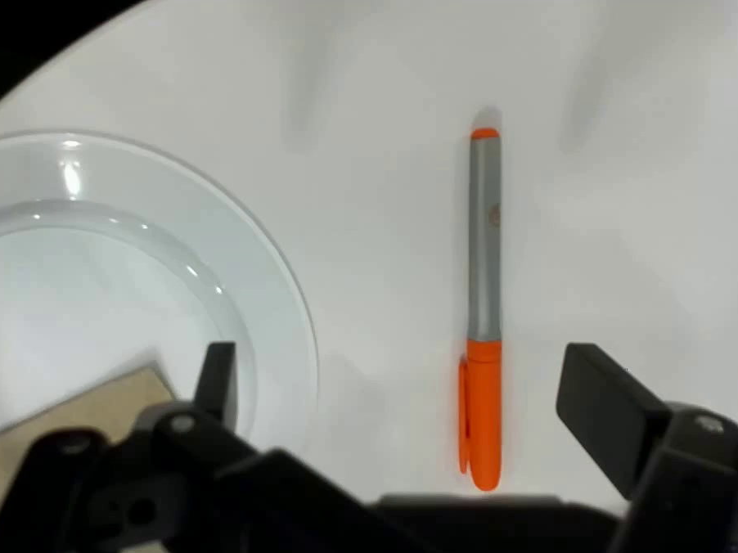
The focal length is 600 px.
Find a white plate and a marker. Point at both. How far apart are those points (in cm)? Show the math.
White plate: at (62, 260), depth ≈ 21.3 cm
Marker: at (480, 361), depth ≈ 20.9 cm
Offset in the image plane ≈ 15.1 cm
Depth offset = 21.3 − 20.9 = 0.4 cm
Distance = √(offset in the image plane² + depth offset²) = √(15.1² + 0.4²) = 15.1 cm
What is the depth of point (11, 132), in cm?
20.4
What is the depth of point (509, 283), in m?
0.212
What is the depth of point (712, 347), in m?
0.216
